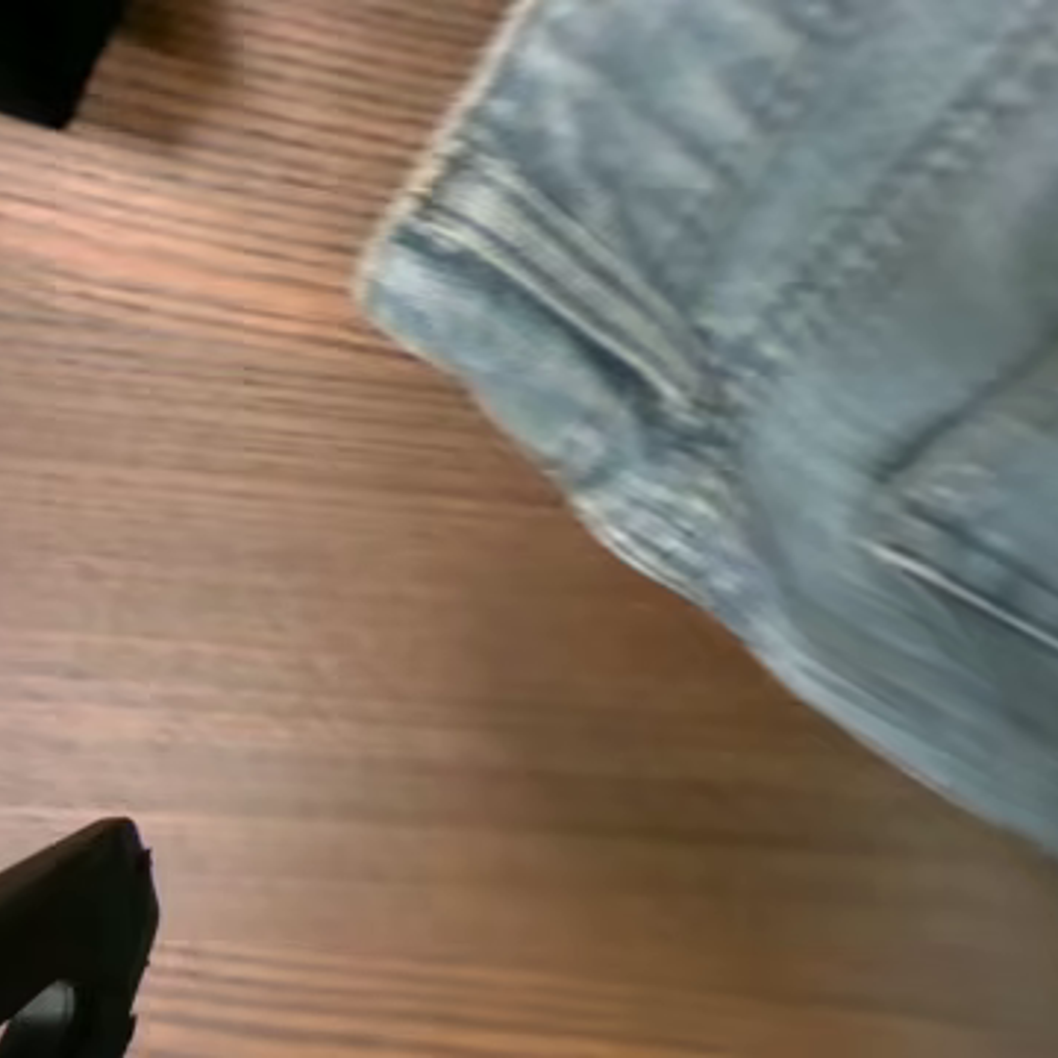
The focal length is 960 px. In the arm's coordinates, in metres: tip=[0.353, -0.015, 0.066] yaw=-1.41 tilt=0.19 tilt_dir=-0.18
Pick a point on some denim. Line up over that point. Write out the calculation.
Denim: at (994, 318)
Going straight down, the gripper lands at: (588, 601)
Error right in the picture ≈ 0.069 m
Error up in the picture ≈ 0.050 m
Picture right, in the arm's axes = (cos(yaw), sin(yaw)) = (cos(-1.41), sin(-1.41)) = (0.160, -0.987)
Picture up, in the arm's axes = (-sin(yaw), cos(yaw)) = (0.987, 0.160)
Move = error right * picture right + error up * picture up = 0.069 * (0.160, -0.987) + 0.050 * (0.987, 0.160) = (0.060, -0.060) m
Goal = tip + move = (0.353, -0.015) + (0.060, -0.060) = (0.413, -0.075) m
Distance to move = sqrt(0.060^2 + (-0.060)^2) = 0.085 m
Already lined up (within 0.02 m)? 0.085 >= 0.02, so no
